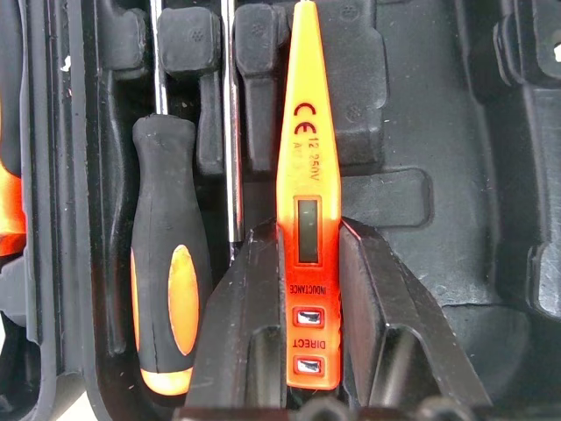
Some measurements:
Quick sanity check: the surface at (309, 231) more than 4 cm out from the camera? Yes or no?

Yes.

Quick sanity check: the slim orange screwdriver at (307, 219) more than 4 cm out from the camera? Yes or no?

Yes.

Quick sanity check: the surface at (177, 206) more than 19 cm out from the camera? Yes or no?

No.

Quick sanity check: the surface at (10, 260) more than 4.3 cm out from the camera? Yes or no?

Yes.

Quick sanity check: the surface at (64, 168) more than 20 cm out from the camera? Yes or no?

No.

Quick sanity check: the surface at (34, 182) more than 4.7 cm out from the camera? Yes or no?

Yes.

